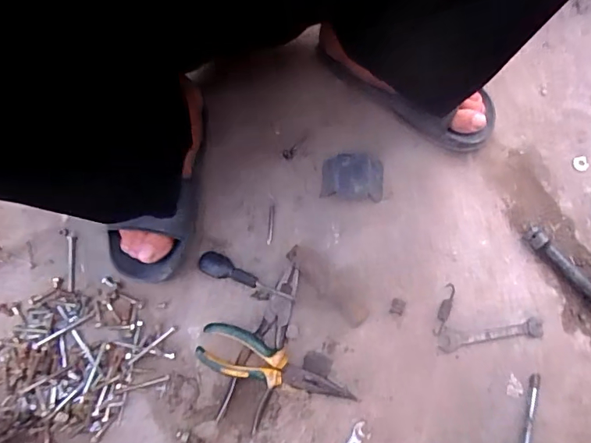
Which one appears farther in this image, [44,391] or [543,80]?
[543,80]

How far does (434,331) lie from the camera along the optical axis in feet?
1.801

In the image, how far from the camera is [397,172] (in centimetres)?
60.8

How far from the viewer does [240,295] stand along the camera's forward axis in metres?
0.585

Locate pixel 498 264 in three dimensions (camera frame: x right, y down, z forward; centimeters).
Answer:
(26.4, 5.6, 56.7)

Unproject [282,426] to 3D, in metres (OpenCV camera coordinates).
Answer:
(-0.015, 0.244, 0.539)

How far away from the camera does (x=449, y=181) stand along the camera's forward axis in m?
0.601

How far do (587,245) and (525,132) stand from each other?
0.565ft

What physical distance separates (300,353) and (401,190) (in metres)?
0.251

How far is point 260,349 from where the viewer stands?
53.7cm

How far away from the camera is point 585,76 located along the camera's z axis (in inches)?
24.30

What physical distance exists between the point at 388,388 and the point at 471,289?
0.531ft

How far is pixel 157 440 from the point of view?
549mm

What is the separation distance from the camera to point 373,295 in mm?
568

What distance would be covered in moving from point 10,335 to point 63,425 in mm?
133

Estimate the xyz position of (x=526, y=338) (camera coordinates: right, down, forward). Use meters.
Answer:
(0.287, 0.145, 0.539)

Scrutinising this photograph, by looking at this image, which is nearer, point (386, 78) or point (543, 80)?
point (386, 78)

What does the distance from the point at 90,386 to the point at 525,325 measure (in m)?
0.528

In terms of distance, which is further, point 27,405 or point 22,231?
point 22,231

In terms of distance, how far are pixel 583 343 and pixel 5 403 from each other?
0.704m

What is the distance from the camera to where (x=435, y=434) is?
517 mm
